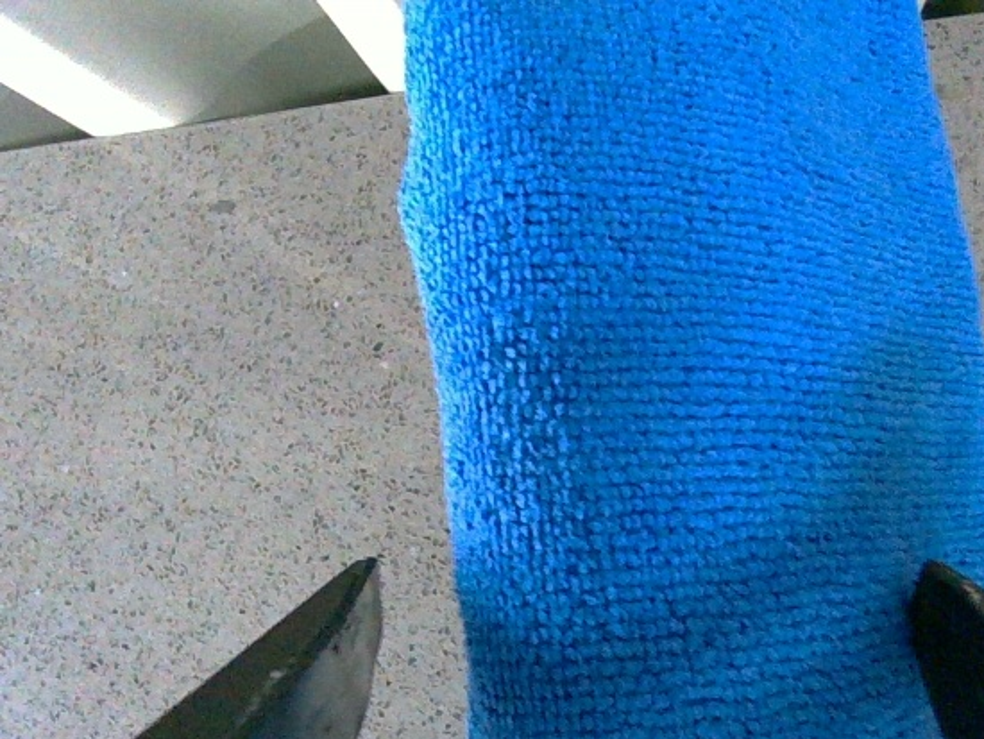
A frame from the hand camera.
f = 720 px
Query: I need to point straight at the blue towel near (686, 233). How much left/right, how much up/down (inches)?
Result: right 0.2 in, then up 1.8 in
Query: What's the along-axis gap between the gripper tips and the blue towel near (686, 233) (inches)?
Result: 0.6 in
